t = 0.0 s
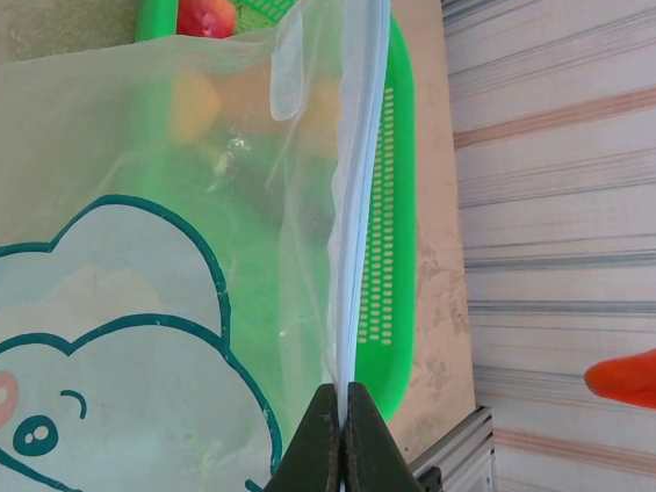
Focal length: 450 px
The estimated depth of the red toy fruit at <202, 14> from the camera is 31.1 cm.
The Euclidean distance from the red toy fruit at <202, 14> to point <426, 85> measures 45.0 cm.
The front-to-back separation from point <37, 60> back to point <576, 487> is 42.6 cm.
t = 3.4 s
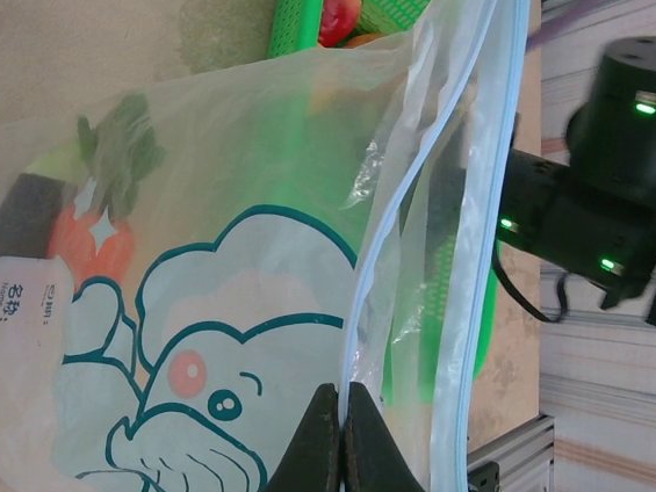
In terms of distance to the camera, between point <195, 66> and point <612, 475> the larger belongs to point <612, 475>.
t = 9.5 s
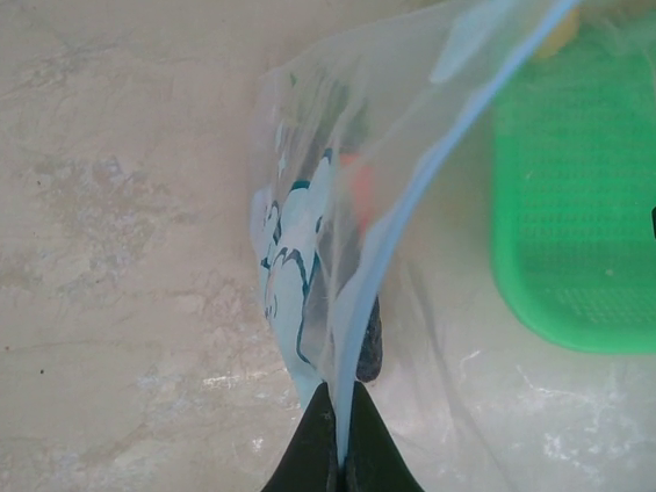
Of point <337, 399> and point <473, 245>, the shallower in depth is point <337, 399>.
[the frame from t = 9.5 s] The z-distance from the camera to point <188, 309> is 38.2 cm.
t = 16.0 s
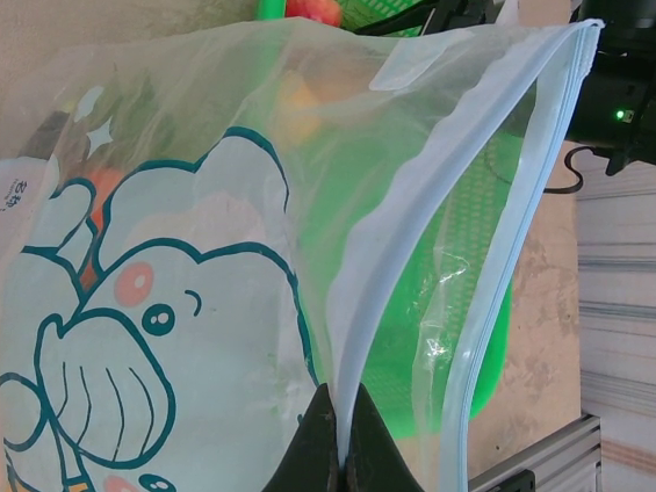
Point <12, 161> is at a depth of 25.6 cm.
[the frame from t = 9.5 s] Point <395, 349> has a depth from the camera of 37.6 cm.
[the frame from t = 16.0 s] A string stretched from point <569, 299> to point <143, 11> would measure 64.9 cm.
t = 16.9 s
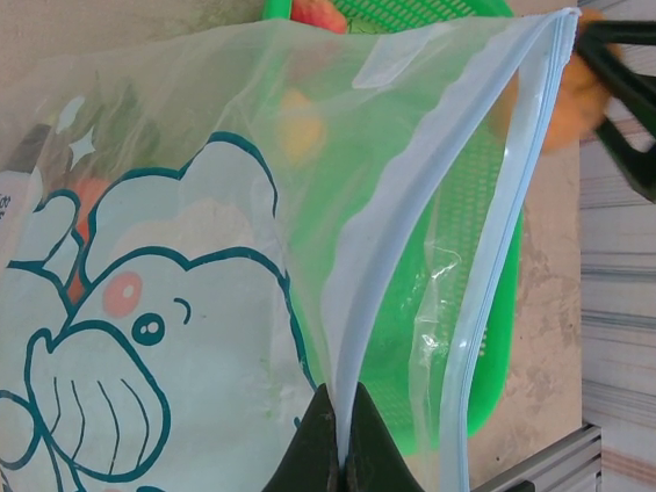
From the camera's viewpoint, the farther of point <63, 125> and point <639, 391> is point <639, 391>.
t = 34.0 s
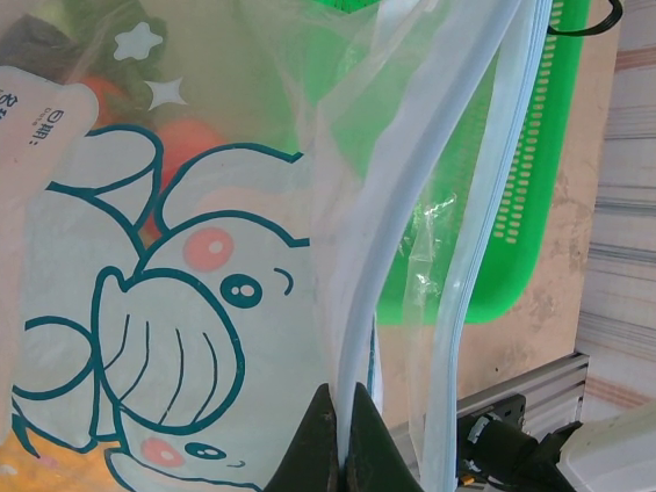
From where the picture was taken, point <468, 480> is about 53.7 cm away.
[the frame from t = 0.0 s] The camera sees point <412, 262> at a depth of 41.6 cm.
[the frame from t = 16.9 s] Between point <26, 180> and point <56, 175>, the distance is 1.7 cm.
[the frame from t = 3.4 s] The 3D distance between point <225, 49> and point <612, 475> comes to 82.0 cm.
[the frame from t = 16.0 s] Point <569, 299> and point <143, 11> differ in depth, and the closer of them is point <143, 11>.
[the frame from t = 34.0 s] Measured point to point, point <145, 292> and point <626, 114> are 78.4 cm apart.
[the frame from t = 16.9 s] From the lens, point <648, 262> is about 65.9 cm away.
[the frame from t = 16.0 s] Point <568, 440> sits 65.8 cm from the camera.
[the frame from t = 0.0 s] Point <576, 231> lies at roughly 68.9 cm from the camera.
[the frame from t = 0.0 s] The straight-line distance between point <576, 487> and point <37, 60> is 86.9 cm.
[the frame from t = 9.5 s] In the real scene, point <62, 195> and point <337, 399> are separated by 38.8 cm, point to point.
